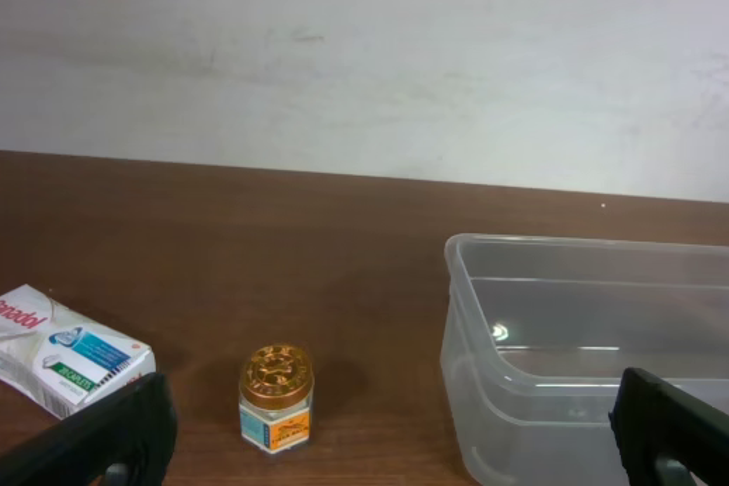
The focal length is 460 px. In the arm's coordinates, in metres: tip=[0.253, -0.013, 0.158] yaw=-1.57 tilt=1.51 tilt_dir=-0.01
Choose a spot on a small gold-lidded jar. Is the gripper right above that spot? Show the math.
Small gold-lidded jar: pixel (276, 395)
Spot straight below the gripper: below the picture
Gap right in the picture ≈ -0.050 m
Gap up in the picture ≈ 0.099 m
Picture right, in the arm's axes = (cos(yaw), sin(yaw)) = (cos(-1.57), sin(-1.57)) = (0.001, -1.000)
Picture up, in the arm's axes = (-sin(yaw), cos(yaw)) = (1.000, 0.001)
Move = gap right × picture right + gap up × picture up = -0.050 × (0.001, -1.000) + 0.099 × (1.000, 0.001) = (0.099, 0.050) m
Target = tip + move = (0.253, -0.013) + (0.099, 0.050) = (0.352, 0.037) m
Distance to move = √(0.099² + 0.050²) = 0.111 m
Lined up (within 0.02 m)? 0.111 ≥ 0.02, so no
